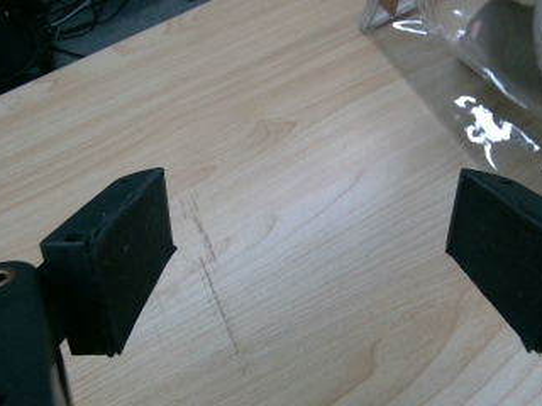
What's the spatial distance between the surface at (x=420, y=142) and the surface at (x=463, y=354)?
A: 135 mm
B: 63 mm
A: 135 mm
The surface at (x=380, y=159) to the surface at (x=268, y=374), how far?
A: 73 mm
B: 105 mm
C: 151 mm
C: 151 mm
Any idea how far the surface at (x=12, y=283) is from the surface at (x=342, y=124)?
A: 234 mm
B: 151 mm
A: 234 mm
